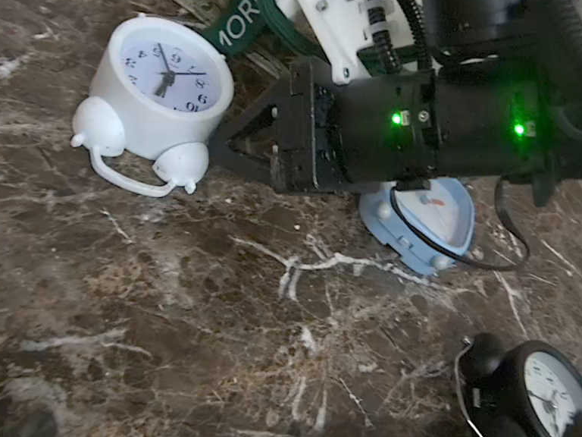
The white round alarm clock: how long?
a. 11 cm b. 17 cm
a
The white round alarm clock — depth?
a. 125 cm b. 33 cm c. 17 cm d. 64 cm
b
